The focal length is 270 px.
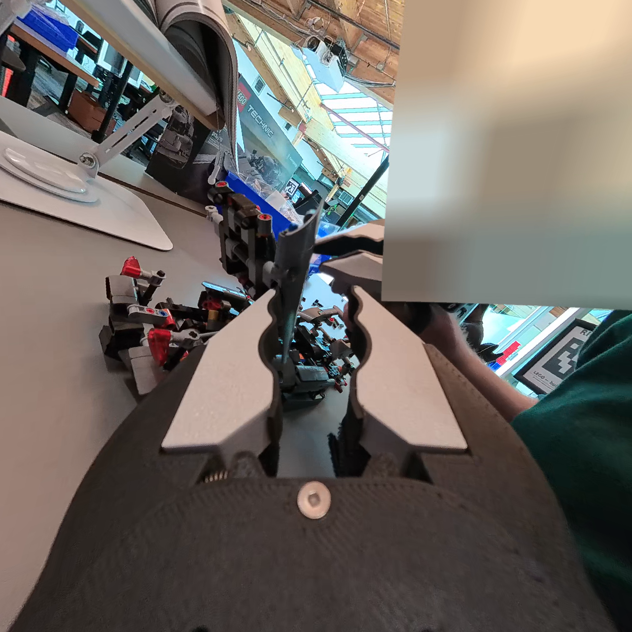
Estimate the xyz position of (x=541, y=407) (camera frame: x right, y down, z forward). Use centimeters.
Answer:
(21.7, 8.8, 25.5)

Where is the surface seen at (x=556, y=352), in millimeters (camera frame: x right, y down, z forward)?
(905, 137, 997)

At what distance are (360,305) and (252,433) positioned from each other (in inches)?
2.64

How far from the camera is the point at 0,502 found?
0.095 metres

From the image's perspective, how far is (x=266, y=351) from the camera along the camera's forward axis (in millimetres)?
99

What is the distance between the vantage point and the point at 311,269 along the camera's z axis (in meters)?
0.745

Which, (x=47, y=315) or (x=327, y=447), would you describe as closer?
(x=47, y=315)

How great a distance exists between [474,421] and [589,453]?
198mm

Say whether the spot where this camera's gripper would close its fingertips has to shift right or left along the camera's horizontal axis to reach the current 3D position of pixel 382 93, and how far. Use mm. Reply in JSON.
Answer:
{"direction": "right", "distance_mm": 1039}

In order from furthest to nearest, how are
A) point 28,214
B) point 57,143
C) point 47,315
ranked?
point 57,143 > point 28,214 > point 47,315

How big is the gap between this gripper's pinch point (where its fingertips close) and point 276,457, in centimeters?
12.3

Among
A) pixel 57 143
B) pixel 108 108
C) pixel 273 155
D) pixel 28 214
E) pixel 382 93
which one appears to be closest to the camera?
pixel 28 214

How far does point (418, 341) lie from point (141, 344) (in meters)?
0.153

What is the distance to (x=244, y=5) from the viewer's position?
4783 millimetres

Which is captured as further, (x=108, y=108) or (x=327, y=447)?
(x=108, y=108)

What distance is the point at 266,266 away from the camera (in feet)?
0.473

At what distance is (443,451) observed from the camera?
0.200 feet

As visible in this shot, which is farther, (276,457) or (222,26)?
(222,26)

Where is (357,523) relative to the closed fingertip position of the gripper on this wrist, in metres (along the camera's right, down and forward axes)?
(0.007, 0.052, -0.106)

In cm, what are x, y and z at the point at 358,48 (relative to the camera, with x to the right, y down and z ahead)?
(67.5, -420.3, 416.7)

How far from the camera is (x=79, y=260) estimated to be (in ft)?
0.716

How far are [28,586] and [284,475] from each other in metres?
0.123

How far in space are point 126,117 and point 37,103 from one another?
755mm

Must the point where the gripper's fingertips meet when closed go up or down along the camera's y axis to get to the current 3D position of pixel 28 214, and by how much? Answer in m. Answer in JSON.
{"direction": "up", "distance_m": 0.069}

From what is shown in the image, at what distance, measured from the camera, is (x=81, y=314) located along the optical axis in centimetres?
17.8

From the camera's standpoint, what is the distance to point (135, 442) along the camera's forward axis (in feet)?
0.205

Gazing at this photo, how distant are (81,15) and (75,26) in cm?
361.8
